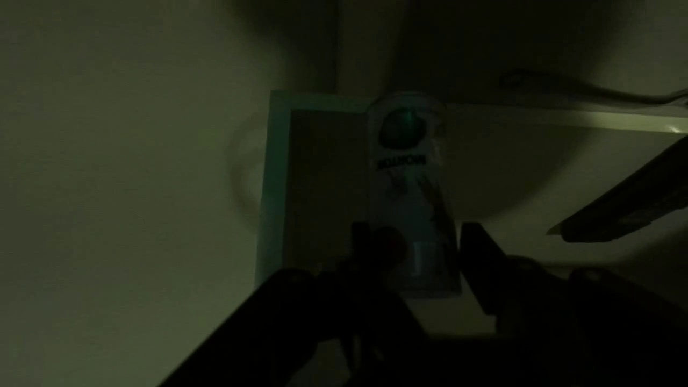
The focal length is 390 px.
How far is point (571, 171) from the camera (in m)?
0.327
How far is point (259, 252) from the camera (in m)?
0.207
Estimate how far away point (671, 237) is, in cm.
50.0
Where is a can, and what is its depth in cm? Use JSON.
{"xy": [409, 208], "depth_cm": 16.1}
